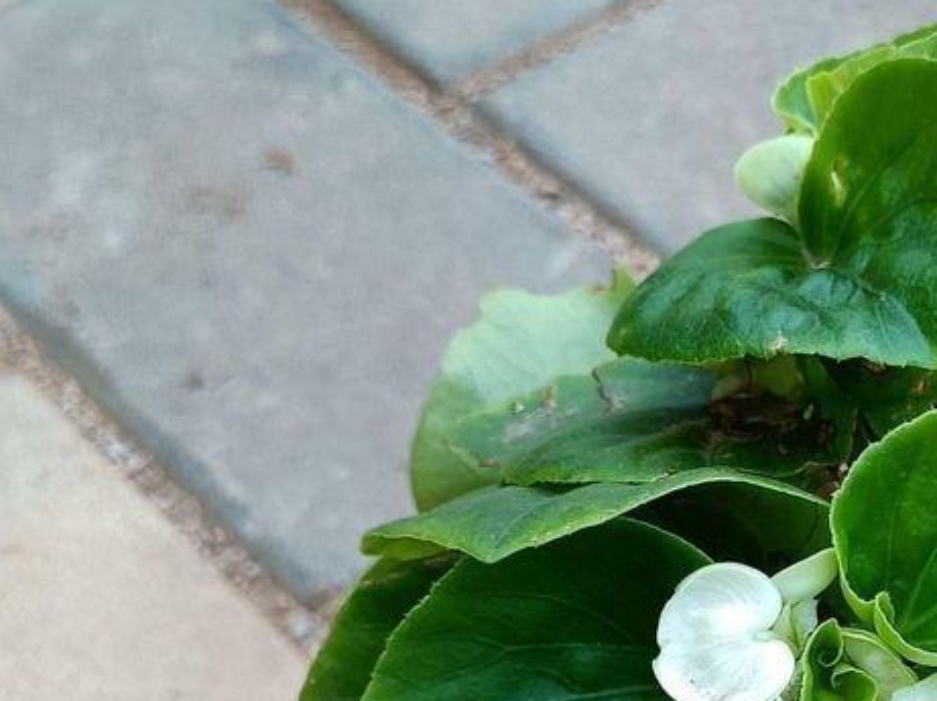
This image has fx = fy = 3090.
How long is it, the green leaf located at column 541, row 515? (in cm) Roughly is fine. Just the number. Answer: 5
